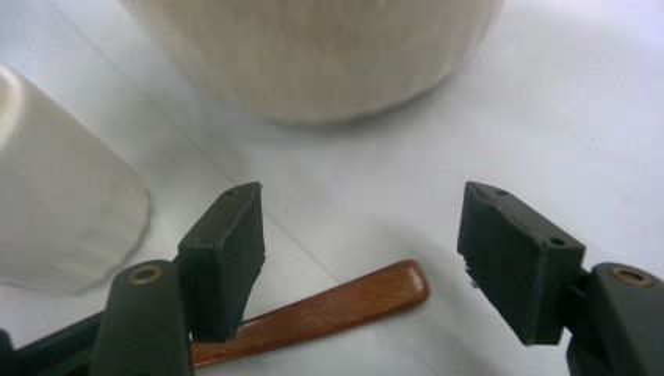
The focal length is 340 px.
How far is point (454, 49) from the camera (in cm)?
13.1
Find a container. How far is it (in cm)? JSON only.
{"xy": [321, 54], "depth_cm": 10.9}
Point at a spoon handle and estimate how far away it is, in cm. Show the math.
Position in the image: (329, 309)
Edge pixels: (302, 300), (316, 337)
Size in the image = √((316 − 302)² + (337 − 300)²) = 40 px
Actual size ≈ 1.3 cm
Depth = focal length × actual size / size in the image = 340 × 1.3 / 40 = 11.1 cm
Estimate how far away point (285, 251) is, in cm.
13.7
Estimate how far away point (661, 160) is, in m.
0.131
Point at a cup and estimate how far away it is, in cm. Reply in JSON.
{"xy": [63, 195], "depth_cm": 10.9}
